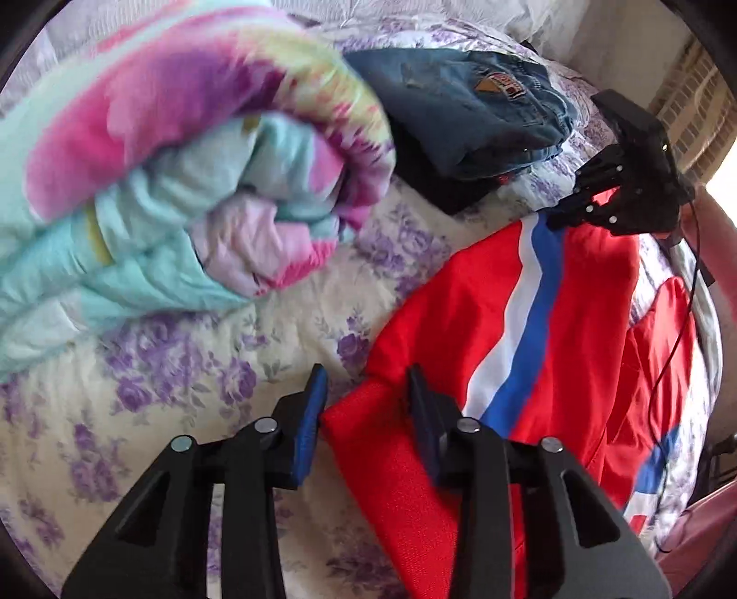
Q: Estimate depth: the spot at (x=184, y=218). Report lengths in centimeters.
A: 8.5 cm
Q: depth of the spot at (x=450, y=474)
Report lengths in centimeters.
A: 6.3 cm
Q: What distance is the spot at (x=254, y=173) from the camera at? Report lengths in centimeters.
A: 8.6 cm
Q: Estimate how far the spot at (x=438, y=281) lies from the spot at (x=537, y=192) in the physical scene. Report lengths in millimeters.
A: 225 mm
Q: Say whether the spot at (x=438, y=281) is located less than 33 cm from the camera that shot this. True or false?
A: True
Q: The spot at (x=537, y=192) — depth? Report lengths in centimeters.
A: 25.9 cm
